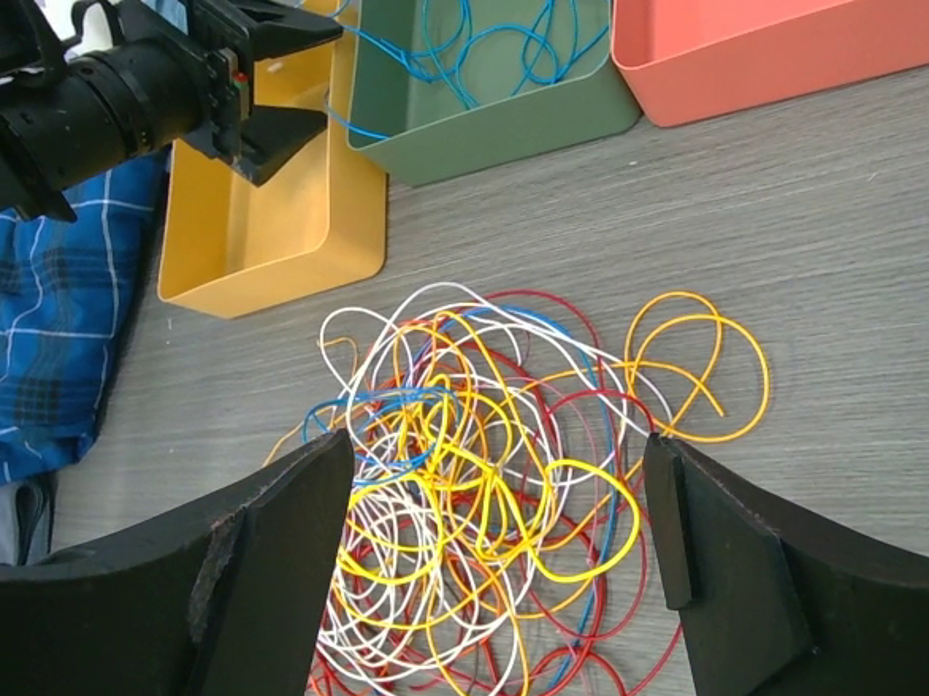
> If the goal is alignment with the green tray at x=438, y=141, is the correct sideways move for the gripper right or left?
left
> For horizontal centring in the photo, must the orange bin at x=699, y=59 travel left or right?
left
